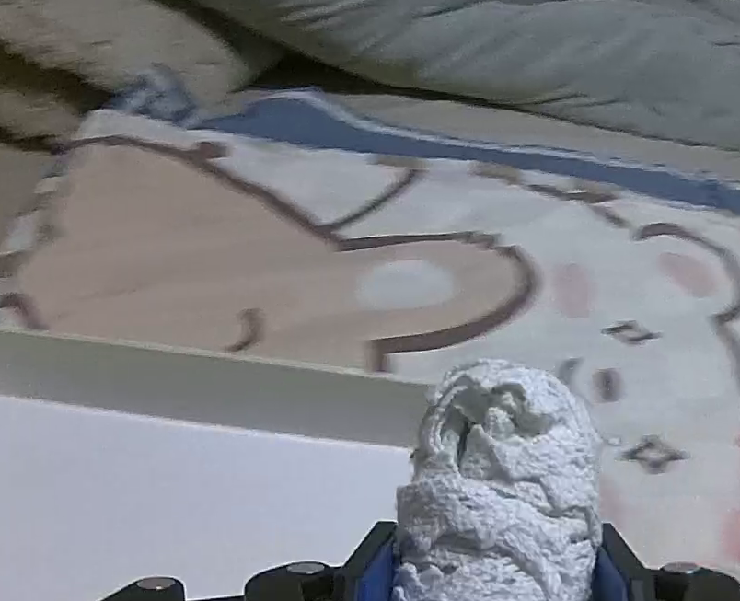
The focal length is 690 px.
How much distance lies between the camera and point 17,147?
55.3 cm

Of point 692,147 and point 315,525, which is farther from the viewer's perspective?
point 692,147

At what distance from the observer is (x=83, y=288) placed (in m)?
0.40

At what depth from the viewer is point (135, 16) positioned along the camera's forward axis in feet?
1.84

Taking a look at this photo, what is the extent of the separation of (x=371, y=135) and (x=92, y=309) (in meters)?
0.27

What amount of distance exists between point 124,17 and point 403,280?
36.0 centimetres

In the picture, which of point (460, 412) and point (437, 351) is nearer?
point (460, 412)

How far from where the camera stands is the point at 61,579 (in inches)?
10.80

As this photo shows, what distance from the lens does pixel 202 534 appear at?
30.3 centimetres

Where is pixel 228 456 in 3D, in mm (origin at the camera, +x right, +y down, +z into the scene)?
(-73, 76, 338)

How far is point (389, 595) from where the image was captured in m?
0.12

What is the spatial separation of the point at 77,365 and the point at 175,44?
1.209ft

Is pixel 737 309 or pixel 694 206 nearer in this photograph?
pixel 737 309

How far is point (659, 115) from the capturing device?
683 mm

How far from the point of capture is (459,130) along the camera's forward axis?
2.116 feet

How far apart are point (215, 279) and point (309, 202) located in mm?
98

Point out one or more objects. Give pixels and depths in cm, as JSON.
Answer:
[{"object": "bear-print blanket", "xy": [589, 279], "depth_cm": 46.4}, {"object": "white box", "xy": [37, 491], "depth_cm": 30.5}]

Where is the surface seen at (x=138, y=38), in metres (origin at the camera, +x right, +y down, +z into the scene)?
(-0.212, -0.234, 0.560)
